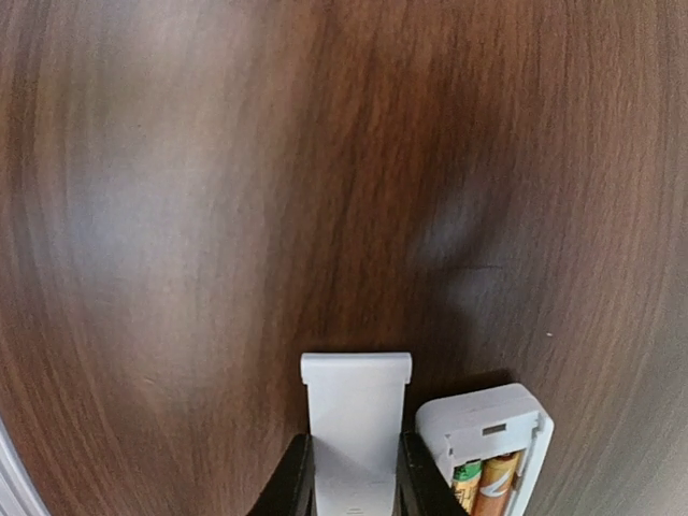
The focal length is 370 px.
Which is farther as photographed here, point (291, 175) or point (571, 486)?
point (571, 486)

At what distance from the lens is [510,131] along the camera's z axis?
8.0cm

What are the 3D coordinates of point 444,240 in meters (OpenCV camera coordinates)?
(0.023, -0.004, 0.085)

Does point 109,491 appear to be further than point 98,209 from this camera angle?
Yes

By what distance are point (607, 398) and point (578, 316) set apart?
1.85 inches

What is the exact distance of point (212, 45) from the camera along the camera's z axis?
0.069 m

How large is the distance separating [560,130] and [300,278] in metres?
0.077

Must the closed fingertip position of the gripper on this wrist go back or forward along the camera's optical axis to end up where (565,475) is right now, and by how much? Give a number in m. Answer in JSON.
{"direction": "forward", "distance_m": 0.025}

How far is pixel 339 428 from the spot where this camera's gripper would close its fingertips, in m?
0.012

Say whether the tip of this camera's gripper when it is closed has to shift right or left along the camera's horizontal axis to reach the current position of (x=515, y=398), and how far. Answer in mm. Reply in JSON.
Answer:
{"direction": "right", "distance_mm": 43}

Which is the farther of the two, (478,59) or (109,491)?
(109,491)

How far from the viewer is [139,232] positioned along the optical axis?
0.078 meters

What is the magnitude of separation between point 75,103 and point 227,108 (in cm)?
4.2

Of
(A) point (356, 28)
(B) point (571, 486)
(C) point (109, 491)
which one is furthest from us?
(B) point (571, 486)

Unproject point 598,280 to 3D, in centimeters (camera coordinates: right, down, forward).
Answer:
(7.6, 0.7, 9.3)

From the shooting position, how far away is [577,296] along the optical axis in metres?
0.094

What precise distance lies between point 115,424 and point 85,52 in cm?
10.9

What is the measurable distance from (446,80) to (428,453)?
0.088 m

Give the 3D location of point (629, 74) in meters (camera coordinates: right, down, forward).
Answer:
(0.085, -0.055, 0.078)

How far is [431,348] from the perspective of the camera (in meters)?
0.093

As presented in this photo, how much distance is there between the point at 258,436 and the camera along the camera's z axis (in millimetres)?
96

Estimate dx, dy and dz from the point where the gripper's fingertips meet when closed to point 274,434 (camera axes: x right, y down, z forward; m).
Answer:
(-0.023, -0.003, 0.004)

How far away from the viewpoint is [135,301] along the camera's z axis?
8.2 centimetres

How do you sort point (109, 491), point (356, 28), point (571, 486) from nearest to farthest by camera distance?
1. point (356, 28)
2. point (109, 491)
3. point (571, 486)

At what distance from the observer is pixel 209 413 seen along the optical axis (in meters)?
0.092

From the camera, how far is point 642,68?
7.7cm

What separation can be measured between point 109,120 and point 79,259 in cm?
3.7
